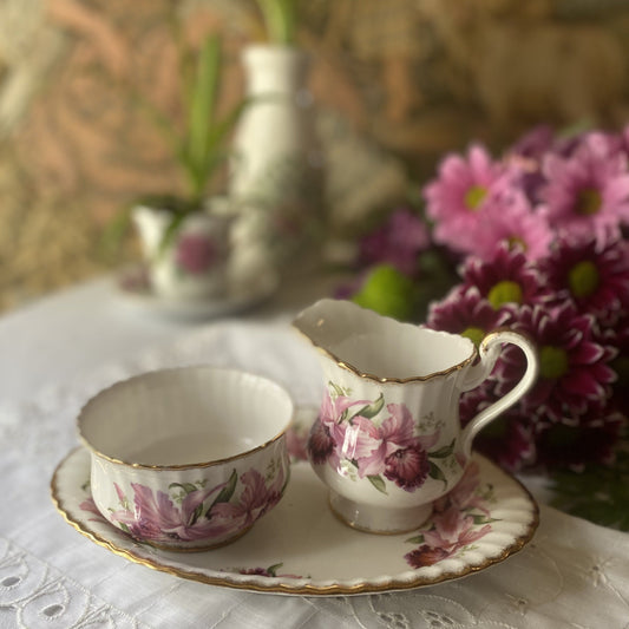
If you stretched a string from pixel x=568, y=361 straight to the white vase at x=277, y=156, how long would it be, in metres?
0.341 metres.
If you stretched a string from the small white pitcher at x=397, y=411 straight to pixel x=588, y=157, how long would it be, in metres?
0.219 metres.
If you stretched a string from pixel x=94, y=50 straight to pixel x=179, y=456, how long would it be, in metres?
0.519 metres.
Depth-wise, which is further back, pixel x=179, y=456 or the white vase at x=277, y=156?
The white vase at x=277, y=156.
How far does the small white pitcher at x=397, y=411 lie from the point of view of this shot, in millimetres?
437 millimetres.
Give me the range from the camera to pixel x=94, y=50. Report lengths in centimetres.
90.7 centimetres.
